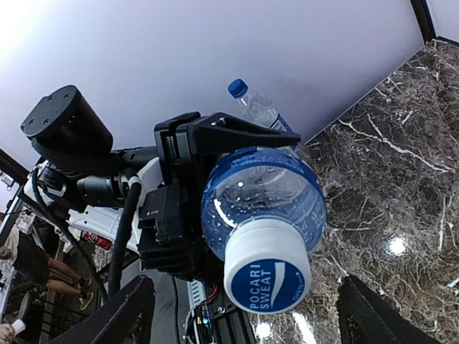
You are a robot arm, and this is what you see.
If you cropped rows off the top of the photo one at a time, which of the bottle near 263,224 or the cap near 238,88 would disappear first?
(A) the cap (B) the bottle
A
If a second camera were placed far out along the first camera's view direction, facing back at it, which object would it see as closer, the cap near 238,88 or the bottle near 263,224?
(A) the cap (B) the bottle
A
Suppose a laser rangefinder on the camera measures both. Which reflection returns sooner, the bottle near 263,224 or the cap near 238,88?
(A) the cap (B) the bottle
B
